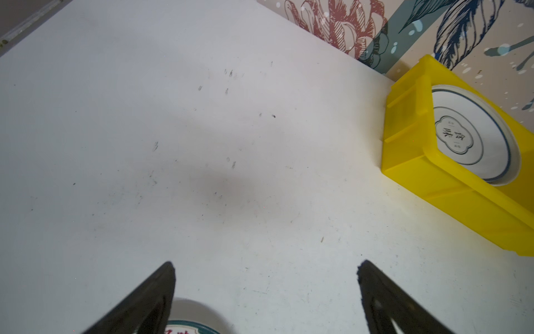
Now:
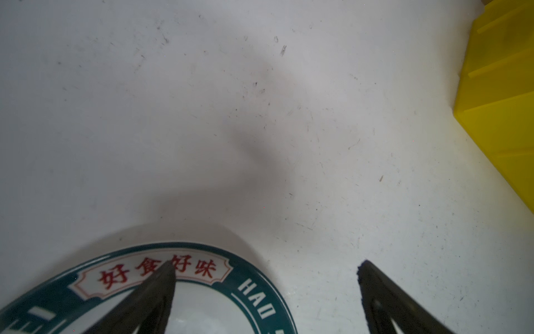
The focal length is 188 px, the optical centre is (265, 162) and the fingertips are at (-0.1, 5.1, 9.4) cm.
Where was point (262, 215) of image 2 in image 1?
[225, 289]
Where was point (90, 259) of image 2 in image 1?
out of view
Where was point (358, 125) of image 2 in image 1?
[297, 202]
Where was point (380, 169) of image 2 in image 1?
[320, 232]
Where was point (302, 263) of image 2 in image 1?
[260, 323]
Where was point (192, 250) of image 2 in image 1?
[173, 326]
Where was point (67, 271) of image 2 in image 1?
out of view
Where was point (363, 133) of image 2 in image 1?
[301, 207]
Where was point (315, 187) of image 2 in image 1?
[266, 258]
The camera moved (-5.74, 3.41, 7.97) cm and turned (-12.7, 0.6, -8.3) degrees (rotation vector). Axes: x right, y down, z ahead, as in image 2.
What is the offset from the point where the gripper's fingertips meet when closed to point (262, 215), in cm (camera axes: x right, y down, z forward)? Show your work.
Same point in image 1: (225, 289)
Lens distortion: small
With the camera's turn undone = (225, 289) rotated by (12.7, -0.6, 8.3) degrees = (214, 230)
Shift in x = 214 - 262 = -48 px
Pixels from centre = 214 - 265 = -51 px
Depth = (focal length * move right - pixels from centre * move ahead) / shift = (188 * (-5.74) - (-51) * 7.97) / (-48) = (-1079.12 - (-406.47)) / (-48) = -672.65 / (-48) = 14.0 cm
Right of the camera ≈ -0.3 cm
Down from the camera ≈ 3.6 cm
From the fingertips = (right, down, depth) - fingertips = (-0.3, 3.6, 14.0) - (-0.1, 5.1, 9.4) = (-0.2, -1.5, 4.6) cm
Would the fingertips close on that exact spot? no
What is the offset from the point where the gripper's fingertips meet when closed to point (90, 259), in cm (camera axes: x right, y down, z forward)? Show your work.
Same point in image 1: out of view, so can't triangulate
Estimated depth ≈ 10.2 cm
Right of the camera ≈ -9.5 cm
Down from the camera ≈ 4.9 cm
From the fingertips = (right, down, depth) - fingertips = (-9.5, 4.9, 10.2) - (-0.1, 5.1, 9.4) = (-9.4, -0.2, 0.8) cm
Would the fingertips close on that exact spot? no
